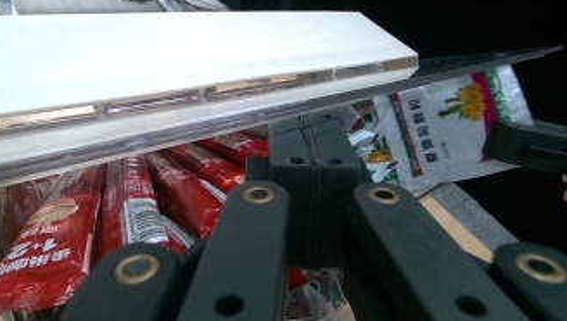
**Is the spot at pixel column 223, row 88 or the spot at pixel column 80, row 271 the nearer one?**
Looks like the spot at pixel column 80, row 271.

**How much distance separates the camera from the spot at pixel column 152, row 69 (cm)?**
Around 16.1 cm.

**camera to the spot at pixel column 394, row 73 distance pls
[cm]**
The depth is 26.4 cm.

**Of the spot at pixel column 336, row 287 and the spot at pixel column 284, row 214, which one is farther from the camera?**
Probably the spot at pixel column 336, row 287.

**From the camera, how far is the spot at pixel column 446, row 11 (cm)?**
The depth is 120.6 cm.

